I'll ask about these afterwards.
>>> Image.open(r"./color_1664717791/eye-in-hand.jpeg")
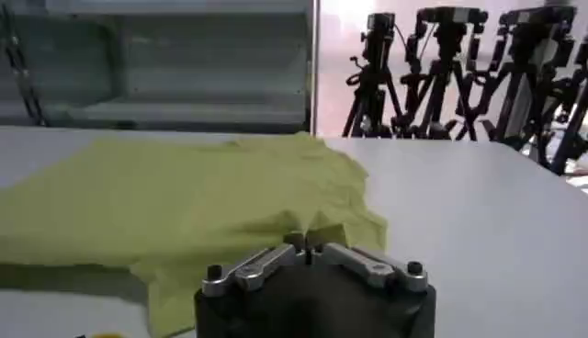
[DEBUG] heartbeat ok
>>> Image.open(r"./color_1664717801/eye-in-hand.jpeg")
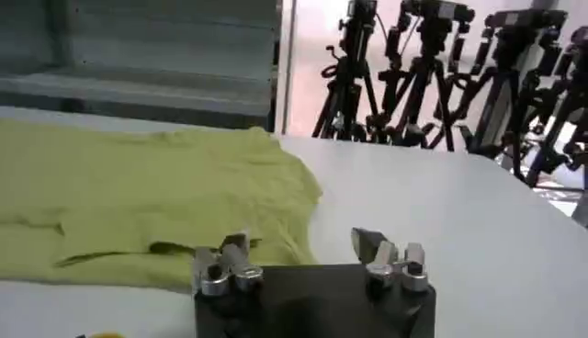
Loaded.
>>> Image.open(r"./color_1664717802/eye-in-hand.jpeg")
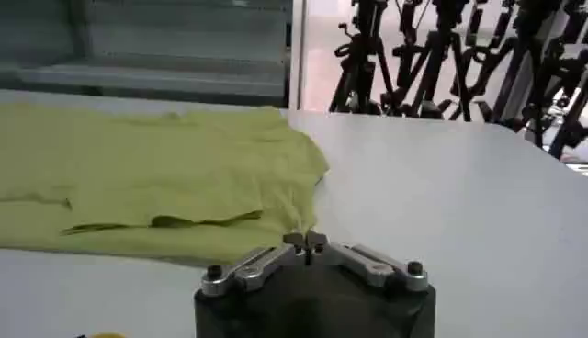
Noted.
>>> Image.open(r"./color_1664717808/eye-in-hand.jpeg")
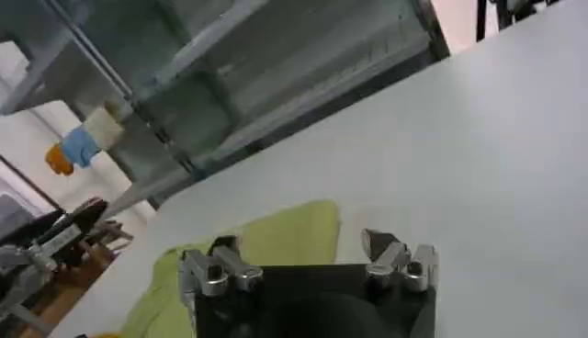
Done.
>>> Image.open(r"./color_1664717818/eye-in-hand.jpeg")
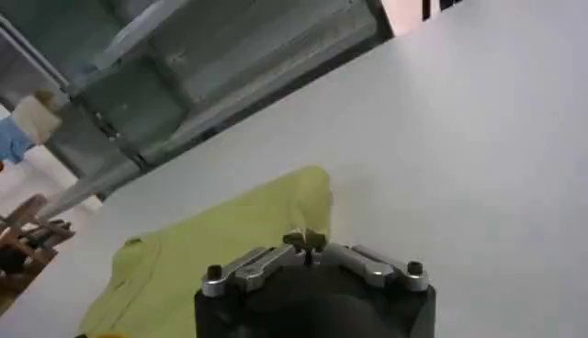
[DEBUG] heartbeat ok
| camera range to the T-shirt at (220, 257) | 301 mm. |
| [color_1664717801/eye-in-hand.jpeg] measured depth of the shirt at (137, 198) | 317 mm. |
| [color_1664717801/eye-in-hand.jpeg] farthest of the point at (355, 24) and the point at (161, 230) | The point at (355, 24). |
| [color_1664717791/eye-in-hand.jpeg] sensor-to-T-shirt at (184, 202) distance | 394 mm. |
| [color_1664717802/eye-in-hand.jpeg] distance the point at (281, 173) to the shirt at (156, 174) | 132 mm. |
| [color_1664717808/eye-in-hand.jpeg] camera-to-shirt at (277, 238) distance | 355 mm. |
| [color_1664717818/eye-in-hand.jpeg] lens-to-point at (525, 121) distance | 217 mm. |
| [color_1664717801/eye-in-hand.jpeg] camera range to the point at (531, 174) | 1148 mm. |
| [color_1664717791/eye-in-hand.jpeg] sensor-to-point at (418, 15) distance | 1046 mm. |
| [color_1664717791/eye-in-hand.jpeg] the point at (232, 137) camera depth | 651 mm. |
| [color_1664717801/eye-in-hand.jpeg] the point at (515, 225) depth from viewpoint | 342 mm. |
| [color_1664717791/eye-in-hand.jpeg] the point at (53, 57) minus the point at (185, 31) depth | -246 mm. |
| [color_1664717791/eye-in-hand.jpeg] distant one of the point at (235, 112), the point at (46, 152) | The point at (235, 112). |
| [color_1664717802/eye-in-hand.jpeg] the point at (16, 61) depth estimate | 1012 mm. |
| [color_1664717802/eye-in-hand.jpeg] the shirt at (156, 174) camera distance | 319 mm. |
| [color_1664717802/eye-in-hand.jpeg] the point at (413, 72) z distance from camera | 1063 mm. |
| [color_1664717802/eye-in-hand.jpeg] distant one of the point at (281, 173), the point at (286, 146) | The point at (286, 146). |
